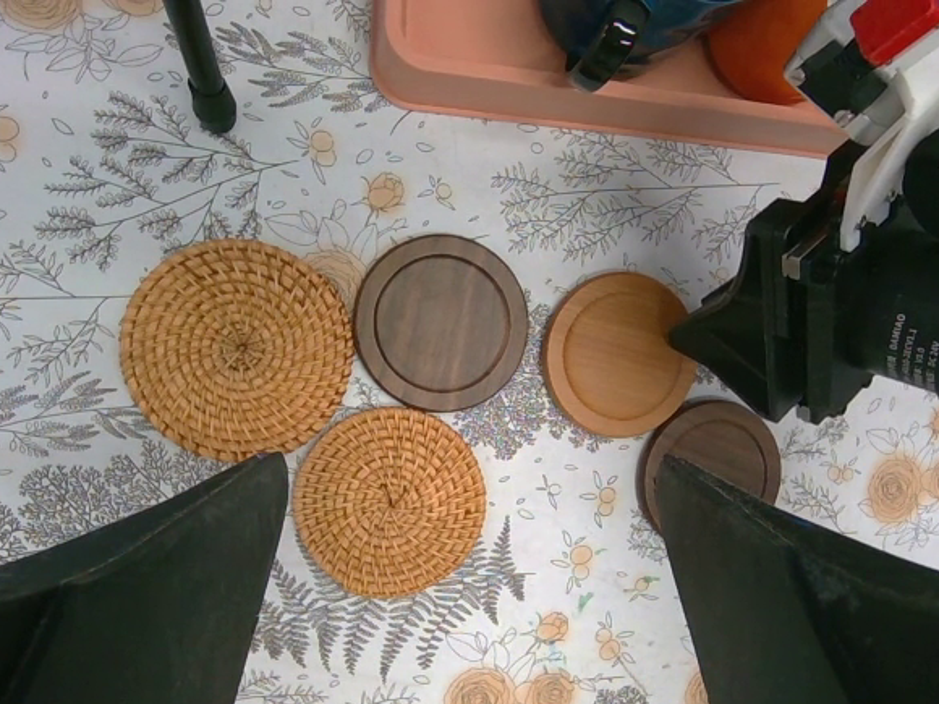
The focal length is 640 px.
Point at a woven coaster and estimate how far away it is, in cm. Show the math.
Location: (237, 348)
Edges: (120, 350), (352, 350)
Apparent size = 352 − 120 = 232 px
Actual size ≈ 10.7 cm
Distance from the camera = focal length × actual size / apparent size = 640 × 10.7 / 232 = 29.5 cm
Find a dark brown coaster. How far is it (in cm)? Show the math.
Location: (442, 306)
Edges: (441, 235), (441, 410)
Apparent size = 410 − 235 = 175 px
Actual size ≈ 8.8 cm
Distance from the camera = focal length × actual size / apparent size = 640 × 8.8 / 175 = 32.2 cm
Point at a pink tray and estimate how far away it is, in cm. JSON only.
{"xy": [470, 57], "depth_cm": 30.9}
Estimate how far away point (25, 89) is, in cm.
28.1
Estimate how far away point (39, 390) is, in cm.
29.1
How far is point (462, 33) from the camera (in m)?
0.31
